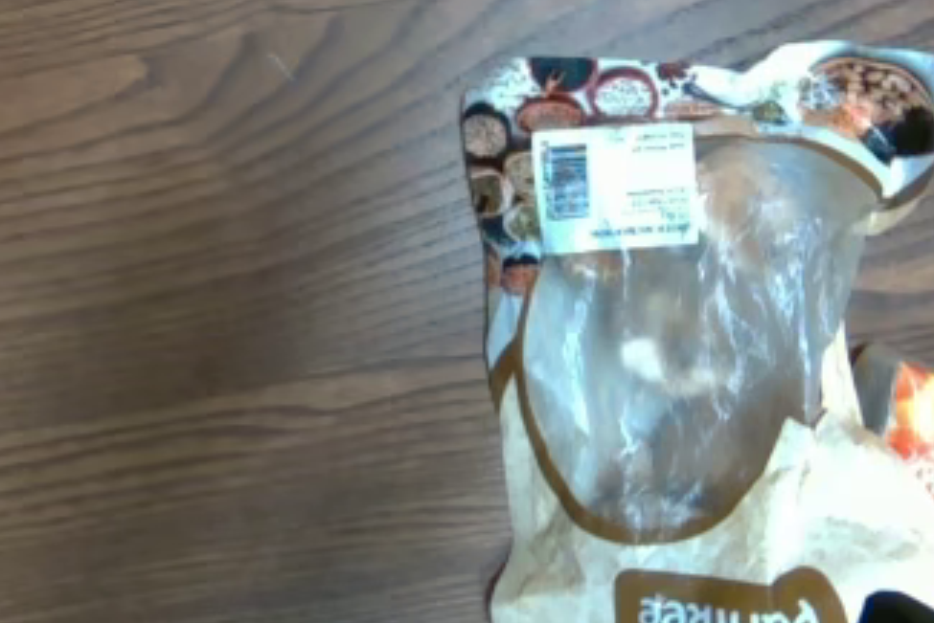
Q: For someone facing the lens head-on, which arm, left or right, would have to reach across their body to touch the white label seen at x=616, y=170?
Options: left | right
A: right
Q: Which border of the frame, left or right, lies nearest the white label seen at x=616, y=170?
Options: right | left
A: right
